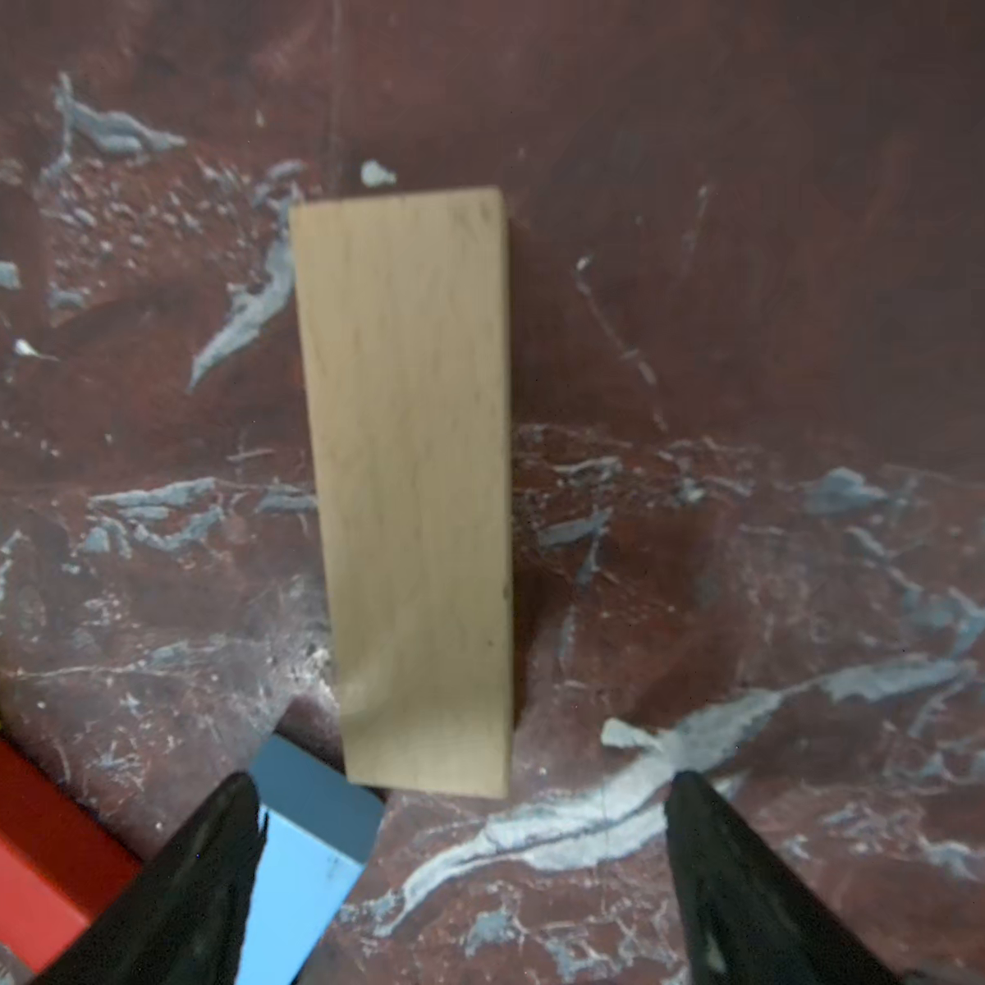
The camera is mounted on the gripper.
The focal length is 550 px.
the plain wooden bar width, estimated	3.0 centimetres.
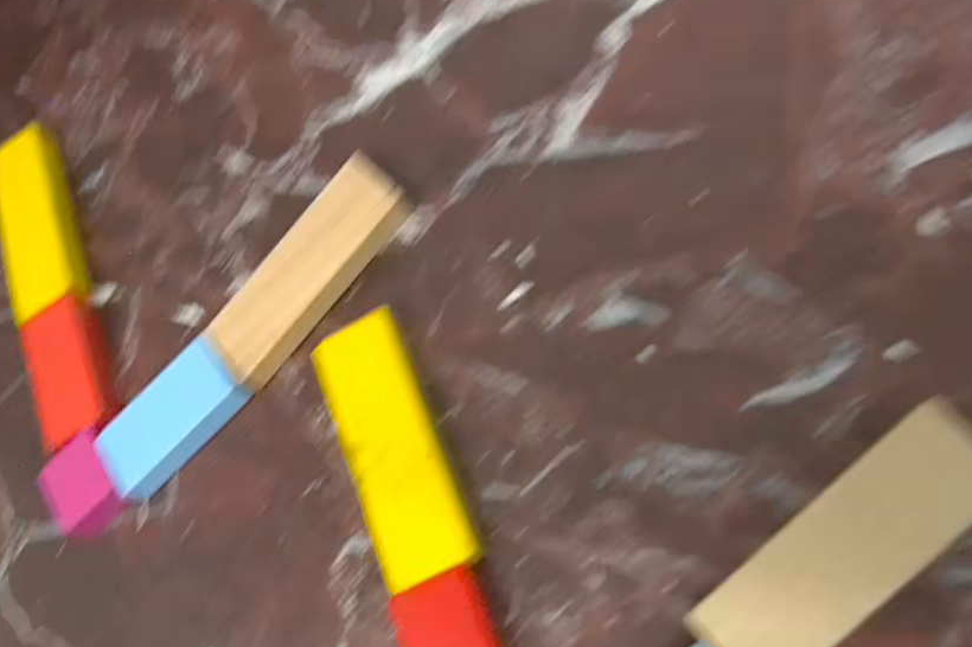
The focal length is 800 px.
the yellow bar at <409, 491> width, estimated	3.4 centimetres.
